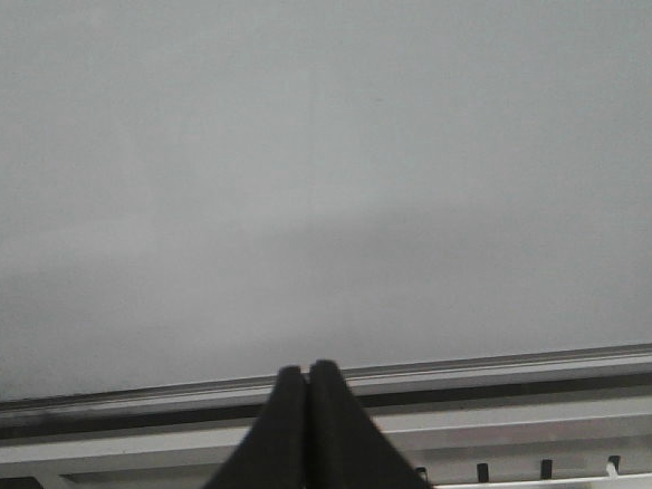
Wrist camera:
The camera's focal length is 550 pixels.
Given the gripper's current pointing direction, how far ahead of the fingertips is the bare board at [307, 168]? 13.5 centimeters
Lining up with the bare board at [307, 168] — what's the left/right and up/down move for the gripper? 0.0 centimeters left, then 2.4 centimeters up
